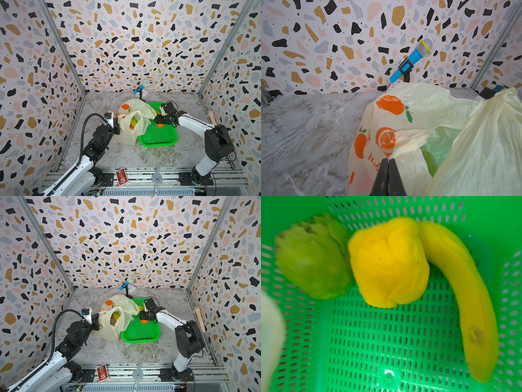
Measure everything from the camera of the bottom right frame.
how wide the lemon located at (x=387, y=262) is, in metres?

0.063 m

Tell me the distance from the viewpoint to the banana located at (x=466, y=294). Give it in metres.

0.135 m

